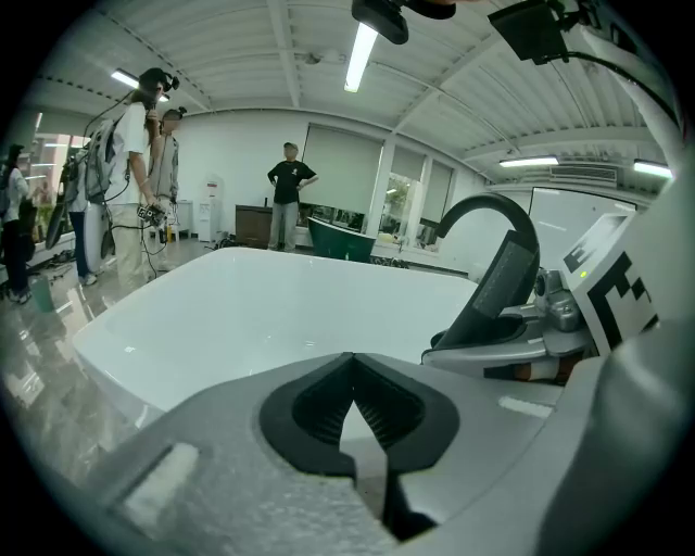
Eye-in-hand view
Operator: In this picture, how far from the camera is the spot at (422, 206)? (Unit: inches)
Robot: about 129.3 inches
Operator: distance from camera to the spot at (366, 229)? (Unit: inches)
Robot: about 128.8 inches
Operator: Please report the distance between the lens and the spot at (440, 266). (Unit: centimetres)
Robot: about 380.8 centimetres
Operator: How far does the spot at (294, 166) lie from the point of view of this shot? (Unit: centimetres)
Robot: about 193.2 centimetres
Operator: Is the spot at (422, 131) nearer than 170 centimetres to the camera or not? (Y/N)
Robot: N
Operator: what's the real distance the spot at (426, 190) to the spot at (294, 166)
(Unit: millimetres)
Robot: about 2700 millimetres
